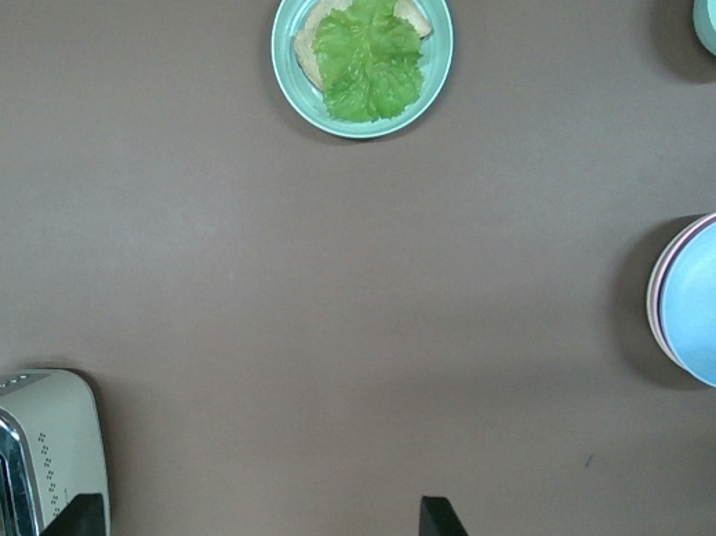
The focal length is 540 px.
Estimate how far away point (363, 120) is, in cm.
60.4
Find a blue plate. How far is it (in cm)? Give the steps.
Location: (697, 292)
Opposite edges: (695, 234), (695, 376)
Span in pixels = 376 − 234 = 142 px
Real span ≈ 15.8 cm
Distance from the camera = focal length × real span ÷ span in pixels = 540 × 15.8 ÷ 142 = 60.1 cm
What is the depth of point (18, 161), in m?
0.633
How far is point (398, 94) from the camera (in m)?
0.591
